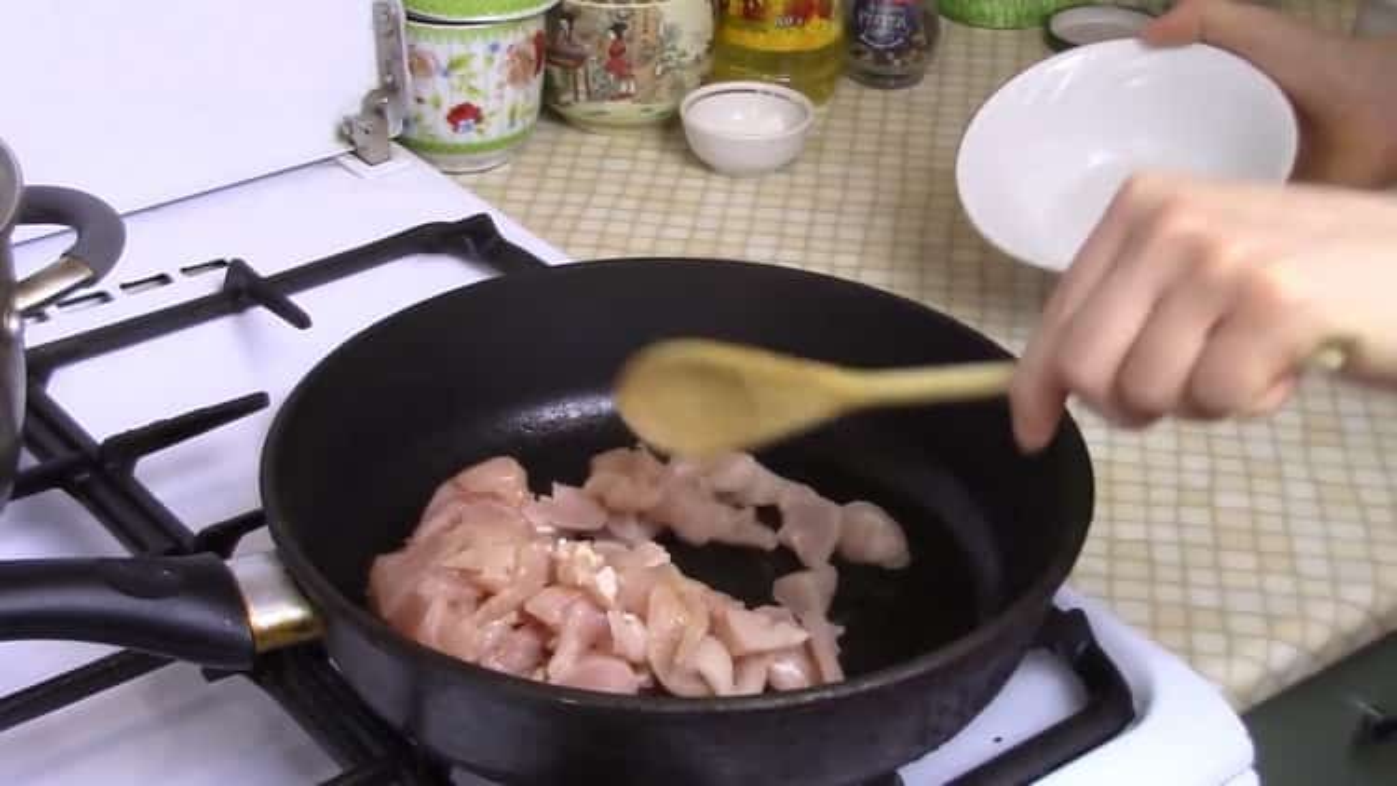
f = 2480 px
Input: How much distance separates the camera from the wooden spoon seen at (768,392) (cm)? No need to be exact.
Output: 73 centimetres
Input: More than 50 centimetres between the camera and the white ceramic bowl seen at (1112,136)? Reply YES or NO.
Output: YES
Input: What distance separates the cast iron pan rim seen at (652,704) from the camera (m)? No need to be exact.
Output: 0.66 metres
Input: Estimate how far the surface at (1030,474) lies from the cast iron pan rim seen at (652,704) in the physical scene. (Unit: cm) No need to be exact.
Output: 20 centimetres
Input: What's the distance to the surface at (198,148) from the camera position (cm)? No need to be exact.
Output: 102 centimetres
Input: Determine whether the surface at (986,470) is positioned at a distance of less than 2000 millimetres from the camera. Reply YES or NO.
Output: YES
